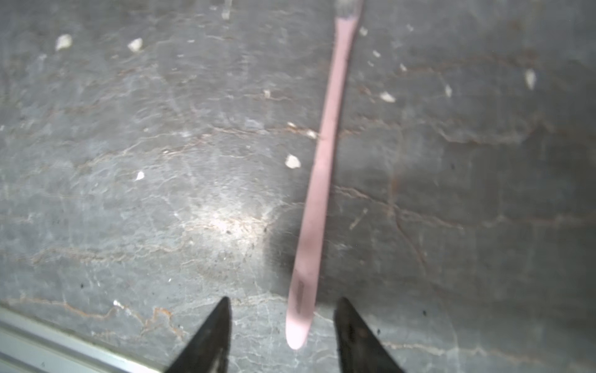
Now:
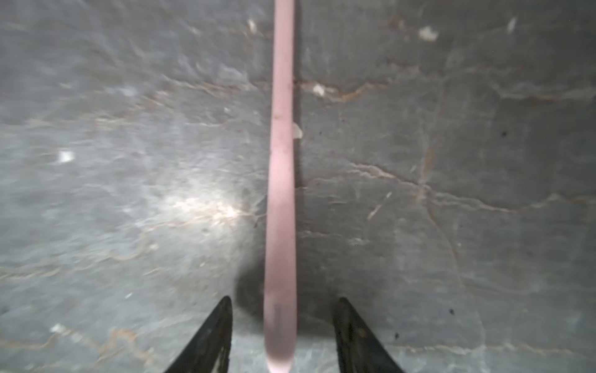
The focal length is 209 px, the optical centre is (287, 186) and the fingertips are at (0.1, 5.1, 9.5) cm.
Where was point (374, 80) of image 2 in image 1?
[350, 128]
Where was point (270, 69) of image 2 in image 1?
[278, 120]
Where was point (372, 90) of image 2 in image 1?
[349, 135]
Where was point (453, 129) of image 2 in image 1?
[412, 163]
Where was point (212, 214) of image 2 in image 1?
[234, 219]
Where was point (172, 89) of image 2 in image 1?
[213, 133]
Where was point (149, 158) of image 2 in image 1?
[194, 178]
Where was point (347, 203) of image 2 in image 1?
[333, 216]
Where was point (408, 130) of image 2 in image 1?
[377, 163]
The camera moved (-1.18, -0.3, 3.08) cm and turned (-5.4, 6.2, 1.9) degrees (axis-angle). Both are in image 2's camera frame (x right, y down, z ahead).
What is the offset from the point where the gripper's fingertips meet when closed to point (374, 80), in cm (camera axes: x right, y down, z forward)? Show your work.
Match in image 1: (350, 128)
Lens distortion: small
With the camera's turn undone = (350, 128) rotated by (5.4, -6.2, -1.9) degrees = (325, 106)
Shift in x = 325 − 374 = -49 px
Pixels from centre = 325 − 287 = 38 px
Depth = (focal length × move right − pixels from centre × move ahead) ÷ shift = (209 × (-1.18) − 38 × 3.08) ÷ (-49) = (-246.62 − 117.04) ÷ (-49) = -363.66 ÷ (-49) = 7.4 cm
Right of the camera ≈ 3.1 cm
Down from the camera ≈ -3.5 cm
Offset = (right, down, depth) − fingertips = (3.1, -3.5, 7.4) − (0.1, 5.1, 9.5) = (3.0, -8.6, -2.1) cm
Between the fingers? no
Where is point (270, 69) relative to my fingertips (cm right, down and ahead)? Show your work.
Match in image 1: (278, 120)
Lens distortion: small
With the camera's turn undone = (278, 120) rotated by (5.4, -6.2, -1.9) degrees = (252, 97)
Shift in y = 97 − 69 = 28 px
Pixels from centre = 97 − 186 = -89 px
Depth = (focal length × move down − pixels from centre × move ahead) ÷ shift = (209 × (-0.3) − (-89) × 3.08) ÷ 28 = (-62.7 − (-274.12)) ÷ 28 = 211.42 ÷ 28 = 7.6 cm
Right of the camera ≈ -0.6 cm
Down from the camera ≈ -3.9 cm
Offset = (right, down, depth) − fingertips = (-0.6, -3.9, 7.6) − (0.1, 5.1, 9.5) = (-0.7, -9.0, -1.9) cm
Between the fingers? no
